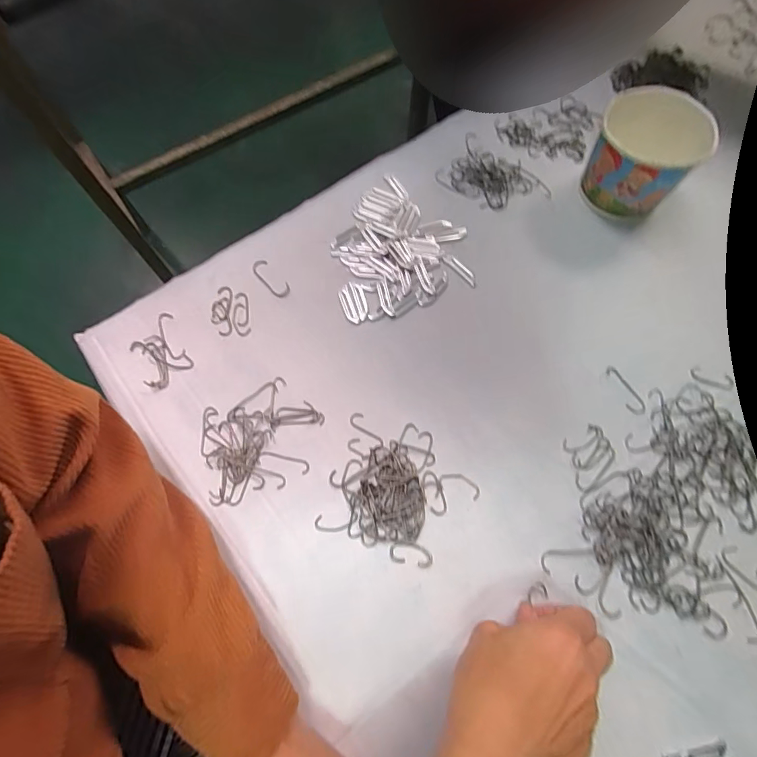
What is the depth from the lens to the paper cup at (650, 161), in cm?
41.1
